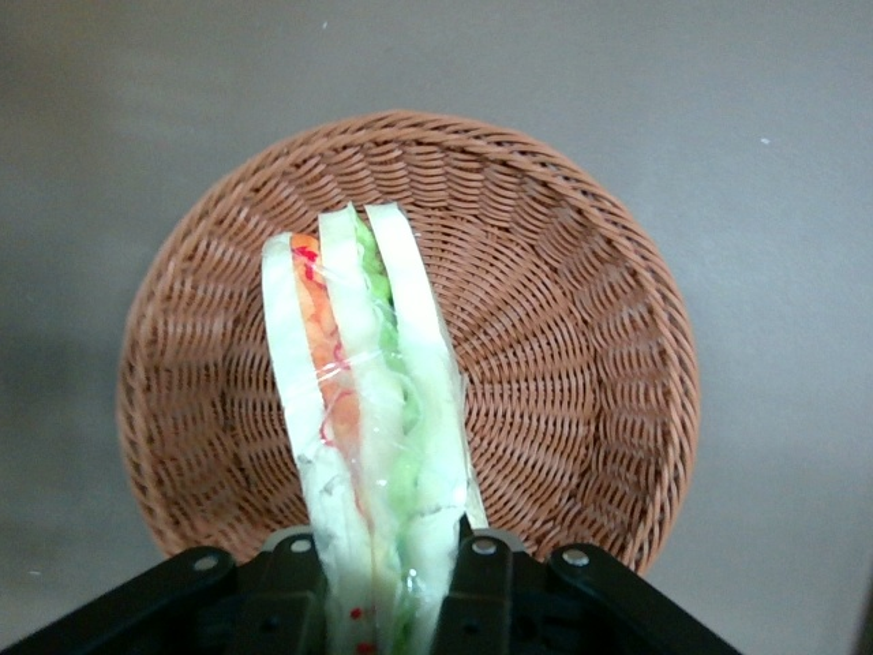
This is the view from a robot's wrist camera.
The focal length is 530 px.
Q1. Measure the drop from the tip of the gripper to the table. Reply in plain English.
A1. To bring its tips level with the table, the hand must descend 15.7 cm.

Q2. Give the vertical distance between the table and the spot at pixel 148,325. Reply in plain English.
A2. Measured up from the table, the spot at pixel 148,325 is at 5.6 cm.

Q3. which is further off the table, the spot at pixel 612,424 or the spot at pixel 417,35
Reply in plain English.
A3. The one that's higher is the spot at pixel 612,424.

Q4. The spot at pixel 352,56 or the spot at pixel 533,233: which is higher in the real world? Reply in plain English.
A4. Of the spot at pixel 352,56 and the spot at pixel 533,233, the spot at pixel 533,233 is higher.

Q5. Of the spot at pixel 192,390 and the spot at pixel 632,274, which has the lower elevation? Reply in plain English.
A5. The one that's lower is the spot at pixel 192,390.

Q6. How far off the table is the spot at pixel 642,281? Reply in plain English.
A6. Measured up from the table, the spot at pixel 642,281 is at 6.1 cm.

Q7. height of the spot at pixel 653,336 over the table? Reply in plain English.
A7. Measured up from the table, the spot at pixel 653,336 is at 5.4 cm.

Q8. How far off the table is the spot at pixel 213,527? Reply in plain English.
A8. The spot at pixel 213,527 is 3.7 cm above the table.

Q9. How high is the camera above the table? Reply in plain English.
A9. The lens's height over the table is 31.7 cm.

